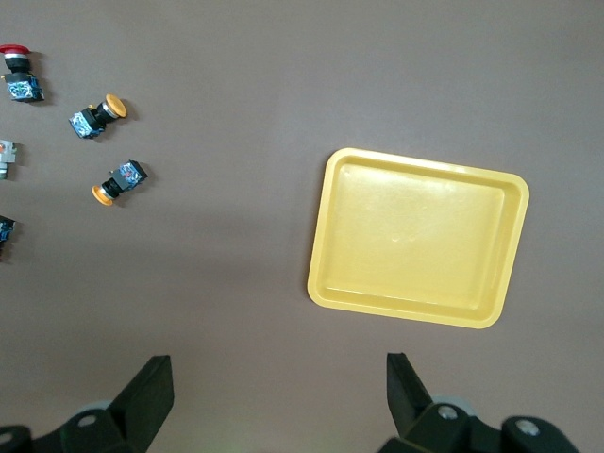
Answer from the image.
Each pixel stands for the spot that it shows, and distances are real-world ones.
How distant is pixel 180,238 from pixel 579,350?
73.6 centimeters
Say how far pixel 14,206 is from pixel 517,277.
86.7 centimeters
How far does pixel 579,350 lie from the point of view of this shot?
65.2 centimeters
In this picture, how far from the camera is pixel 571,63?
57.8 centimeters
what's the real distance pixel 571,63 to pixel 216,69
56.6 centimeters
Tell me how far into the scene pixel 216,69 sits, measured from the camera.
57.8 centimeters
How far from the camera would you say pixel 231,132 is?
59.3 centimeters
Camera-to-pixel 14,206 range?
60.8 centimeters
